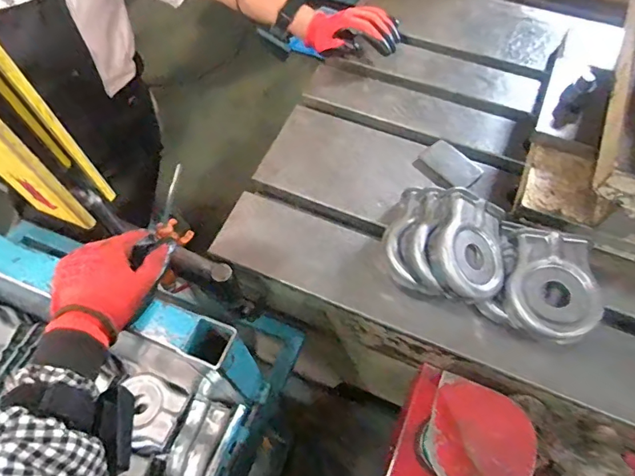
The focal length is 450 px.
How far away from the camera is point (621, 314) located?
0.568 m

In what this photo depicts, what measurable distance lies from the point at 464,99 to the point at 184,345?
575mm

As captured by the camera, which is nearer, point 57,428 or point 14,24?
point 57,428

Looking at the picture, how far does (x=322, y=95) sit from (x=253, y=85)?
59.59 inches

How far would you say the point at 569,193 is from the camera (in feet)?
1.945

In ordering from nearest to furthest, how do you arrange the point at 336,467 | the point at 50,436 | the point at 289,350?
the point at 50,436, the point at 289,350, the point at 336,467

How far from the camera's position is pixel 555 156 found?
0.619 m

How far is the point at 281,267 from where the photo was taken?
23.13 inches

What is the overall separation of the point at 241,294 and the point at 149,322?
247mm

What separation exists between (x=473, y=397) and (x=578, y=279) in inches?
6.98

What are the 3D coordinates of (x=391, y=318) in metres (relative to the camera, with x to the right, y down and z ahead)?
(0.093, 0.101, 0.565)

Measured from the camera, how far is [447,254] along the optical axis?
1.621ft

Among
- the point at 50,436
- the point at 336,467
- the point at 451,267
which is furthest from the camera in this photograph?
the point at 336,467

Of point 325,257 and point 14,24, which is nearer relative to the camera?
point 325,257

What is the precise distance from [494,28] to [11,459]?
2.880 feet

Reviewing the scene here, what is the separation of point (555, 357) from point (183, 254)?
48.3 centimetres

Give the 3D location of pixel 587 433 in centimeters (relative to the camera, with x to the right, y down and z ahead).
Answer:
(31.9, 23.1, 53.2)

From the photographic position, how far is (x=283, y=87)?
6.905 feet

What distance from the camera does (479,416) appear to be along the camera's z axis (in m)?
0.504

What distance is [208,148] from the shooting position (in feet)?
5.401

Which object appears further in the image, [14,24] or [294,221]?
[14,24]

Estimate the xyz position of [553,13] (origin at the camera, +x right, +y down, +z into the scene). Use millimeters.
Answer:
(414, -393, 788)

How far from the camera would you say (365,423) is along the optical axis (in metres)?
1.303
